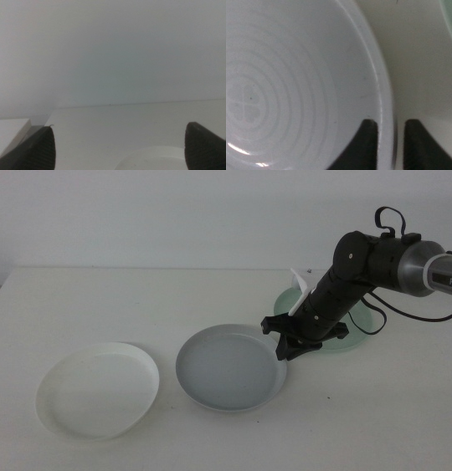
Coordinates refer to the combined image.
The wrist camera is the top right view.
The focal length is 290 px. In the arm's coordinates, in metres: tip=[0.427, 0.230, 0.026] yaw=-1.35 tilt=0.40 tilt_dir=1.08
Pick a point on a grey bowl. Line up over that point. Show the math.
Grey bowl: pixel (252, 73)
Spot straight below the gripper: (396, 135)
Offset right in the image ≈ -0.074 m
Offset up in the image ≈ 0.027 m
Image right, in the arm's axes = (cos(yaw), sin(yaw)) = (cos(-1.35), sin(-1.35)) = (0.219, -0.976)
Image up, in the arm's axes = (-sin(yaw), cos(yaw)) = (0.976, 0.219)
Move = offset right × image right + offset up × image up = -0.074 × (0.219, -0.976) + 0.027 × (0.976, 0.219) = (0.010, 0.078) m
New position = tip + move = (0.427, 0.230) + (0.010, 0.078) = (0.437, 0.308) m
Distance to move = √(0.010² + 0.078²) = 0.079 m
Lined up before the move (within 0.02 m)? 0.079 ≥ 0.02, so no
